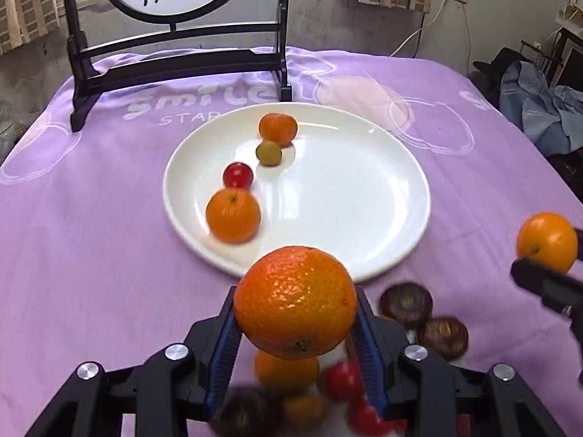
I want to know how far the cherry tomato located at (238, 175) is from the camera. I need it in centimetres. From where the picture was taken, the cherry tomato located at (238, 175) is about 27.4 centimetres away.
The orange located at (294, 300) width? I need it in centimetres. The orange located at (294, 300) is roughly 4.0 centimetres across.
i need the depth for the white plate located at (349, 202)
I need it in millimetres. The camera is separated from the white plate located at (349, 202) by 295 millimetres.
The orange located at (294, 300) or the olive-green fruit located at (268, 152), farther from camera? Looking at the orange located at (294, 300) and the olive-green fruit located at (268, 152), the one further back is the olive-green fruit.
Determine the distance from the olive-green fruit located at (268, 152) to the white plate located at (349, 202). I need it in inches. The white plate located at (349, 202) lies at a distance from the olive-green fruit located at (268, 152) of about 3.9 inches.
